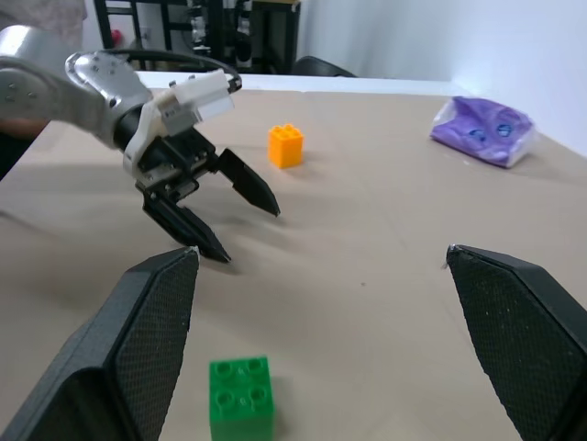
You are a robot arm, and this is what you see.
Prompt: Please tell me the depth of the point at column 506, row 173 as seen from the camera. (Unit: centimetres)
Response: 47.9

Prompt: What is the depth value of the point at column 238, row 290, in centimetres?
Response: 26.7

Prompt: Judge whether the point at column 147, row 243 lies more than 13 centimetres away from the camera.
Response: yes

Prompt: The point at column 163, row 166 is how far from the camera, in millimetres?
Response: 281

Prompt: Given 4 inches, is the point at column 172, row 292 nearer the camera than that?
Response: yes

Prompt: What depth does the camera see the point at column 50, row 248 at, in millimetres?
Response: 296

